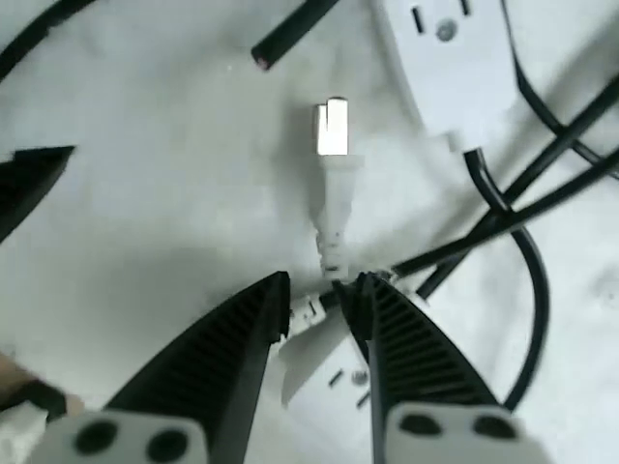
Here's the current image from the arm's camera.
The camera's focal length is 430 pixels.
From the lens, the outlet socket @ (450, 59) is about 4.4 inches away.
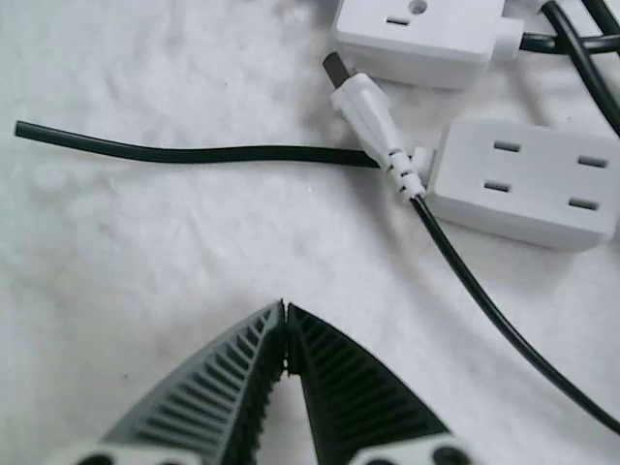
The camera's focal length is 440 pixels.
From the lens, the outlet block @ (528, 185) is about 4.6 inches away.
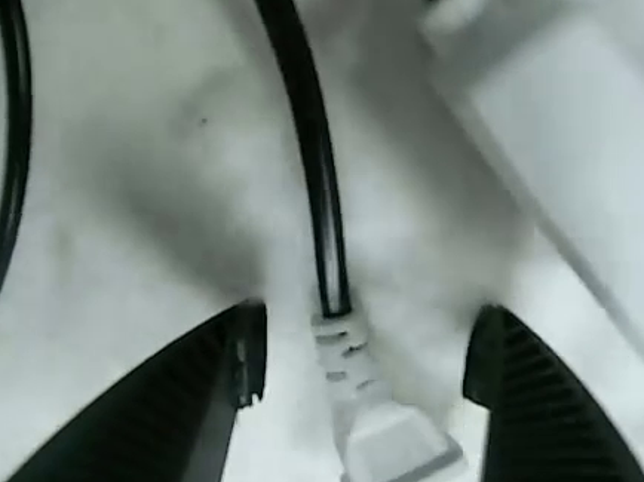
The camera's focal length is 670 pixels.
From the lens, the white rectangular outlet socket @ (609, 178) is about 3.1 inches away.
